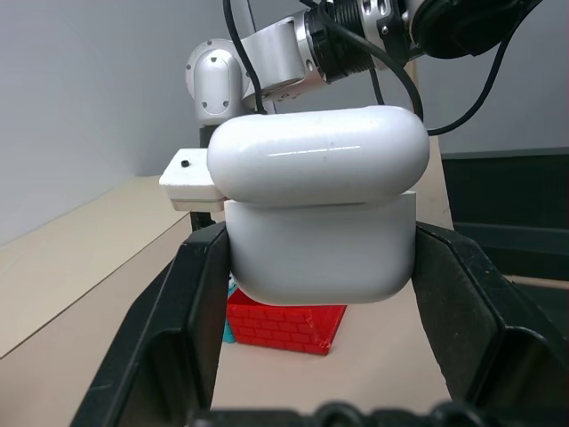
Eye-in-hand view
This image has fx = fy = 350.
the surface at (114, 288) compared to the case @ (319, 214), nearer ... The case @ (319, 214)
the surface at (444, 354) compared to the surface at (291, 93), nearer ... The surface at (444, 354)
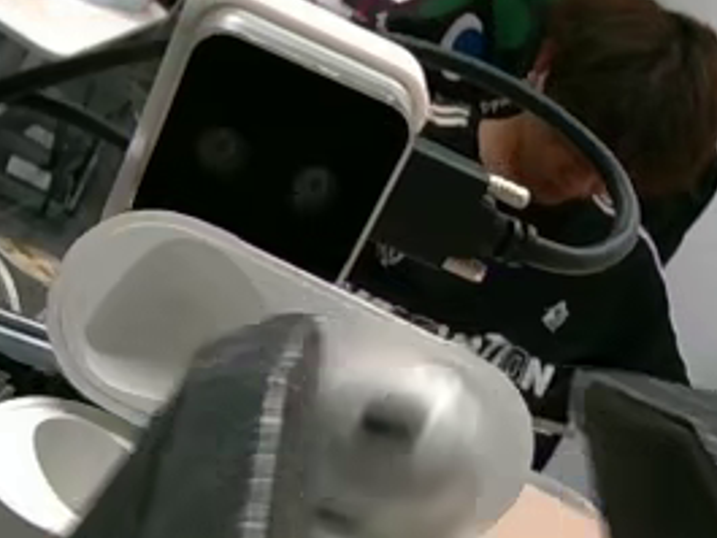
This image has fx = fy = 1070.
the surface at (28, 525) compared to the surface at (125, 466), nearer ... The surface at (125, 466)
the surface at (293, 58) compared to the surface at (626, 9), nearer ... The surface at (293, 58)
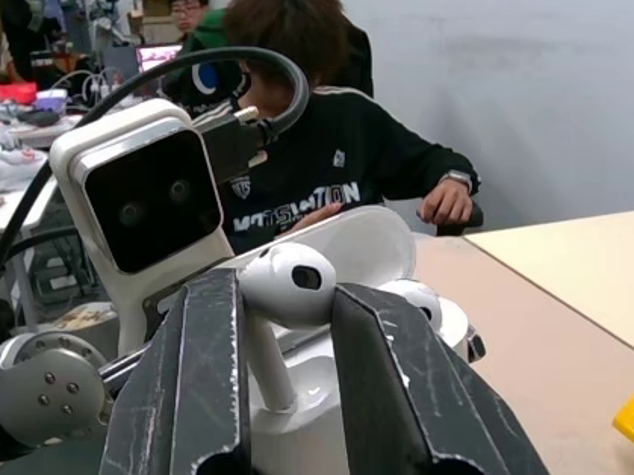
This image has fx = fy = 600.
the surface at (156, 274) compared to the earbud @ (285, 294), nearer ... The earbud @ (285, 294)
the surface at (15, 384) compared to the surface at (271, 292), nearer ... The surface at (271, 292)
